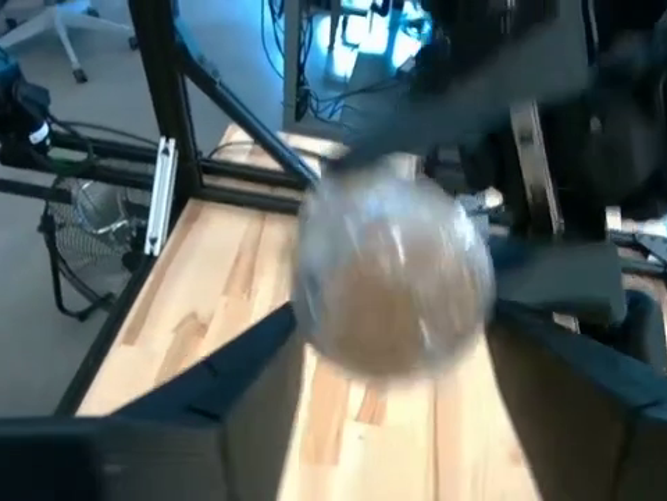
Q1. Give the depth of the spot at (x=370, y=419) relative to the camera. Measure in cm.
A1. about 49.1 cm

Q2. Camera-wise, the spot at (x=375, y=81) or the spot at (x=72, y=291), which is closer?
A2. the spot at (x=72, y=291)

Q3. Which is farther out, the spot at (x=131, y=185) or the spot at (x=386, y=436)?
A3. the spot at (x=131, y=185)

Q4. the depth at the spot at (x=659, y=139)? Measure in cm.
A4. about 13.6 cm

